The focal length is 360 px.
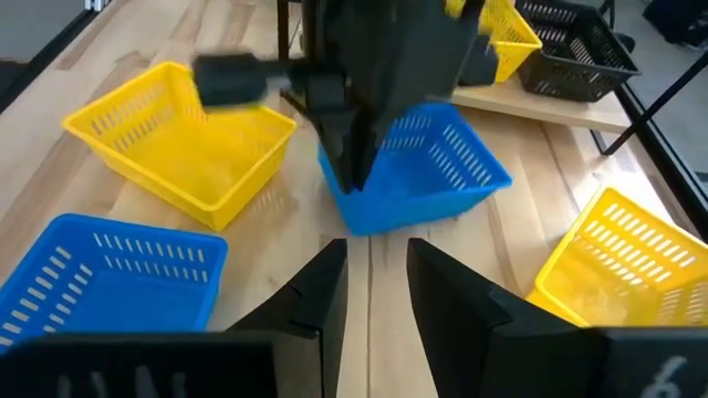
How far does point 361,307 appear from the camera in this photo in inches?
11.02

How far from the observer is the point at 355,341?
0.26 metres

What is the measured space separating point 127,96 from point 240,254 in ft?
0.55

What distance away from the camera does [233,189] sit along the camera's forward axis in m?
0.27

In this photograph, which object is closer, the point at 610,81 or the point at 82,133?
the point at 82,133

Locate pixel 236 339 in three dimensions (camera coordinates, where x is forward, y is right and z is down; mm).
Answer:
(35, -11, 14)

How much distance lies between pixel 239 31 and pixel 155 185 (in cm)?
29.0

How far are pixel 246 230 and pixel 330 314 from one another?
9.90 inches

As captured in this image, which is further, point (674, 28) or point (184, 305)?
point (674, 28)

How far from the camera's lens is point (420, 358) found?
0.862 ft

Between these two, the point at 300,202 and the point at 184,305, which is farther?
the point at 300,202

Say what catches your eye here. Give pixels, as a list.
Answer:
- small blue plastic mesh basket (426, 166)

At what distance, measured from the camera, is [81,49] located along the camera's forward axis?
0.41m

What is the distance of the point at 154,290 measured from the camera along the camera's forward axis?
0.26 metres

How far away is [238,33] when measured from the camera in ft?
1.56

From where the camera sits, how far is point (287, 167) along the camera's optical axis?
352 mm

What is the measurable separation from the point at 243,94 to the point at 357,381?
199 mm

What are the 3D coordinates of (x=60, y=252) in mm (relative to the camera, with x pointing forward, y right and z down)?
(229, -185, 36)
